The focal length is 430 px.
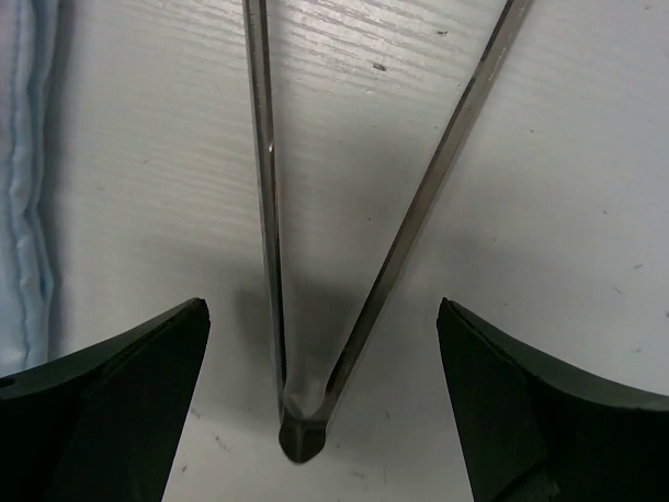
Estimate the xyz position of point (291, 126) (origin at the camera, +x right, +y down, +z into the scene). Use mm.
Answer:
(-15, -42, 148)

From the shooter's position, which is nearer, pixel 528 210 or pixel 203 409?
pixel 528 210

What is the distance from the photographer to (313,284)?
16.7 cm

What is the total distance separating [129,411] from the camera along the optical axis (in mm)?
94

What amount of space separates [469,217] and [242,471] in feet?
0.510

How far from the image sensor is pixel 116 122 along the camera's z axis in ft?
0.491

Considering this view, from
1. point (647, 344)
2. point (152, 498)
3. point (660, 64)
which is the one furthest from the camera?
point (647, 344)

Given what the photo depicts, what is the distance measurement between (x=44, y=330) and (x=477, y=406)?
6.55 inches

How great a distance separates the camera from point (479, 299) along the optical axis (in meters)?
0.166

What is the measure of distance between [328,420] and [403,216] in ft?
0.313

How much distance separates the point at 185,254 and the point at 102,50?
0.074 meters

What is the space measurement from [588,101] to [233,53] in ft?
0.386

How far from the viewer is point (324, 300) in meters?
0.169

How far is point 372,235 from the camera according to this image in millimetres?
159

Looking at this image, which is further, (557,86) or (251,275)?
(251,275)

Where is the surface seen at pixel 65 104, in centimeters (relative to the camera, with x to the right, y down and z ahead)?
(-9.2, -5.0, 14.9)

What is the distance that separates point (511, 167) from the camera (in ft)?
0.487

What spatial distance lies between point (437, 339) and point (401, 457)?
6.4 cm

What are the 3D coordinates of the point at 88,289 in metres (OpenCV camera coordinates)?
(-0.099, 0.016, 0.172)

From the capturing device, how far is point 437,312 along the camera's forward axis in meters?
0.168

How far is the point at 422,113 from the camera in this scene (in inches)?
5.67

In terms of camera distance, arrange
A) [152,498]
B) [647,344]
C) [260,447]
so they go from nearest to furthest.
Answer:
[152,498] < [647,344] < [260,447]

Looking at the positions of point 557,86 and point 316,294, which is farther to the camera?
point 316,294
